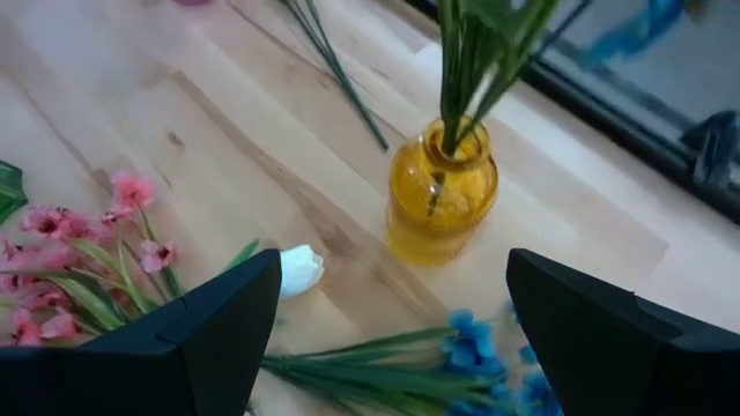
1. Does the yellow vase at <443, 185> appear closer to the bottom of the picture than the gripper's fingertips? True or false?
False.
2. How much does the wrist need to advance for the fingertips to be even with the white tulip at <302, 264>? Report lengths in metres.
Roughly 0.142 metres ahead of the tips.
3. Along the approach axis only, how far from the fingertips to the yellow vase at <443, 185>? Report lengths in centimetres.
The yellow vase at <443, 185>: 10.4 centimetres.
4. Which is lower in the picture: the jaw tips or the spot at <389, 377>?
The spot at <389, 377> is lower in the picture.
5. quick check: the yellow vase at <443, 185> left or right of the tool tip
I'd say right.
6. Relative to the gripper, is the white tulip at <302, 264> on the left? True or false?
True.
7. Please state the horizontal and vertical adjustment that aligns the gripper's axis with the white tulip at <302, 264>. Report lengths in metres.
You'd move 0.061 metres to the left and 0.075 metres down.
